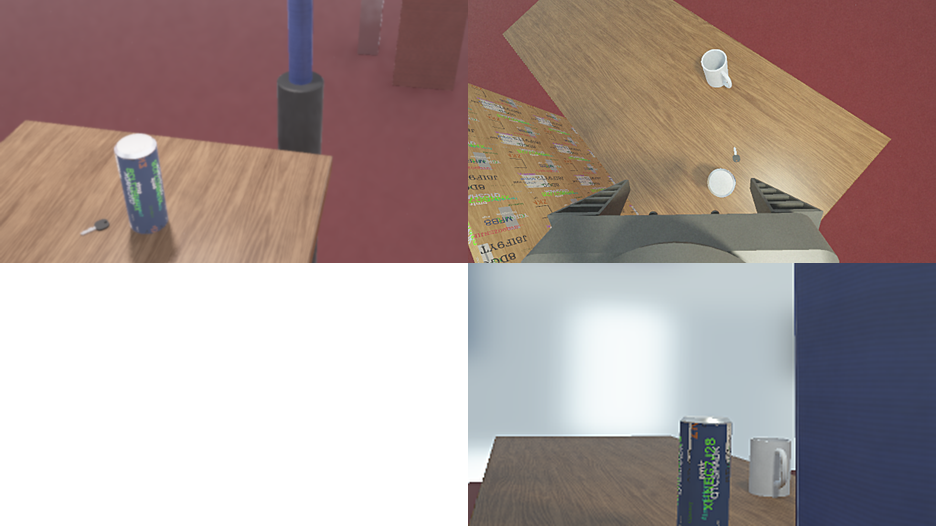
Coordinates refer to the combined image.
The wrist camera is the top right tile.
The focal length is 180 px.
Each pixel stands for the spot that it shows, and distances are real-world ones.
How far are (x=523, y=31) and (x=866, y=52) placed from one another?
6.438ft

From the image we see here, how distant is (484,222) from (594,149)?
310 millimetres

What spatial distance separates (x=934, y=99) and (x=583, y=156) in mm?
2136

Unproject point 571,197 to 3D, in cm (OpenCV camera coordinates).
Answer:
(-55.0, 28.0, 76.7)

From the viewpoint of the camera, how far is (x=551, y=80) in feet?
2.228

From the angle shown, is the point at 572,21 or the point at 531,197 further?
the point at 572,21

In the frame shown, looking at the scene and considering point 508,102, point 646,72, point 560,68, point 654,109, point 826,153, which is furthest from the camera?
point 508,102

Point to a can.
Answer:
(722, 183)

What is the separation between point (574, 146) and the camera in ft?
3.619

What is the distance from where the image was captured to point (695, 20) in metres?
0.625

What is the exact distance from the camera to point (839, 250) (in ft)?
3.334

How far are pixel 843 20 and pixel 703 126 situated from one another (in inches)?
60.69

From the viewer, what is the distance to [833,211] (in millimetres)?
1065

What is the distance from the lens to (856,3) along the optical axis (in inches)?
53.45

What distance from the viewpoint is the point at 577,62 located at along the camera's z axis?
0.677 meters

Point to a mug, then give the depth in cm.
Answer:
(715, 63), 53.5 cm

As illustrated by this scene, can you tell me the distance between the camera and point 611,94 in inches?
24.09

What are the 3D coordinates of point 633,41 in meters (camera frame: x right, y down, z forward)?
(-0.248, -0.324, 0.653)

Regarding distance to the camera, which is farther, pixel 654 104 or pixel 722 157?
pixel 654 104

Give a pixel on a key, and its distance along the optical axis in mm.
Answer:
[735, 156], 483 mm
